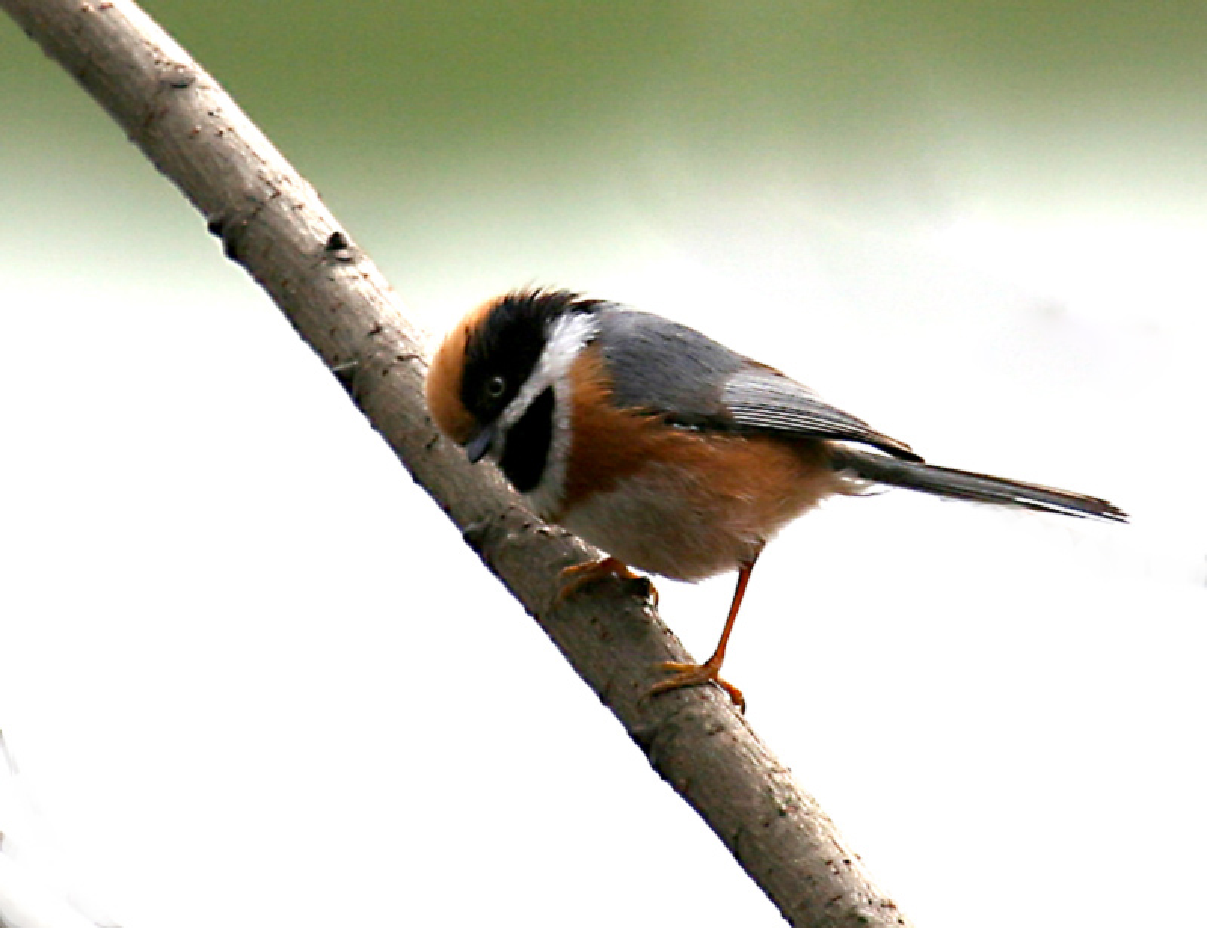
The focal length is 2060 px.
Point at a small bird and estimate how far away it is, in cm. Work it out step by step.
Position in the image: (669, 441)
Edges: (427, 374), (1121, 519)
Apparent span = √((1121 - 427)² + (519 - 374)²) = 709 px
True span ≈ 9.9 cm
Distance = focal length × true span / apparent span = 2060 × 9.9 / 709 = 28.8 cm
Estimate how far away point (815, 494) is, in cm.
30.2
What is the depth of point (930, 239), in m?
0.223
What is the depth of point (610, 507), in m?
0.282
